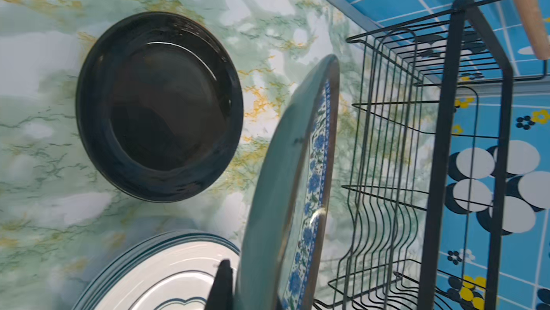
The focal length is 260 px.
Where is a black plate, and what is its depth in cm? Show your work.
Location: (159, 102)
Edges: (76, 107), (242, 107)
Apparent size = 242 - 76 = 166 px
Actual size ≈ 14.9 cm
Depth = focal length × actual size / apparent size = 260 × 14.9 / 166 = 23.3 cm
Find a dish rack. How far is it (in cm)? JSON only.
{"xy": [394, 219], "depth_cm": 54.5}
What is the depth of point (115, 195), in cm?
23.4
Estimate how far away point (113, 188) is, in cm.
23.3
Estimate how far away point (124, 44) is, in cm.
20.5
